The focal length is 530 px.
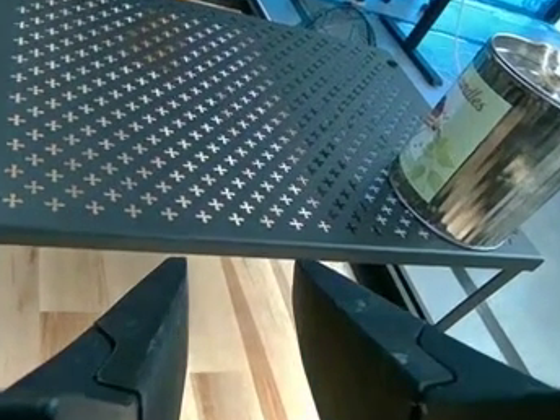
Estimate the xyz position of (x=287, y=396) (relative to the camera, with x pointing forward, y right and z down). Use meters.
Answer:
(0.356, 0.003, 0.122)

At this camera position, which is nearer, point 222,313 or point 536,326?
point 222,313

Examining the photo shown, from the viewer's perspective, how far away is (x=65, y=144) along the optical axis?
8.74 inches

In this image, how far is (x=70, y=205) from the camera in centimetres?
20.2

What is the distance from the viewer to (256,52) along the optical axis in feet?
1.183

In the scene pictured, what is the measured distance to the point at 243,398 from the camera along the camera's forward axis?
339mm

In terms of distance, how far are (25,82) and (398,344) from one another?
22.8 centimetres

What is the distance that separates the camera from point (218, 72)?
12.65 inches

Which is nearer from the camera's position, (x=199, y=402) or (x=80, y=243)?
(x=80, y=243)

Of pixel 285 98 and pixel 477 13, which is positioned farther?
pixel 477 13

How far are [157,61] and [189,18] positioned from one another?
70 millimetres

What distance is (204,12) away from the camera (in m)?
0.371

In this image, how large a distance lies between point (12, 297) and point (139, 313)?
10.80 inches

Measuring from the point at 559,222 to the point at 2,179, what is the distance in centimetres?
285.7

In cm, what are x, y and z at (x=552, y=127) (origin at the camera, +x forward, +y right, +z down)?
(25.8, 12.1, -3.8)

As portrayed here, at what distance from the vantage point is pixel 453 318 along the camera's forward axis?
386 millimetres

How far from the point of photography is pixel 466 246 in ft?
1.019

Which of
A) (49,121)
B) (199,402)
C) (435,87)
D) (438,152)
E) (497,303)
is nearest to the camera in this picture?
(49,121)

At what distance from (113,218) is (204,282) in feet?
0.611

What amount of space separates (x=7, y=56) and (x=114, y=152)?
7.9cm

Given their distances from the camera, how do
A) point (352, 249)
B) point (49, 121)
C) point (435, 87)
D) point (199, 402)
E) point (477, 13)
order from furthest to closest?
point (477, 13)
point (435, 87)
point (199, 402)
point (352, 249)
point (49, 121)

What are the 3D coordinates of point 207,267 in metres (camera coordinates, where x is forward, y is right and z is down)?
(0.397, -0.056, 0.043)

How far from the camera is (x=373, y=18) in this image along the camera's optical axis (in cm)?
349.2
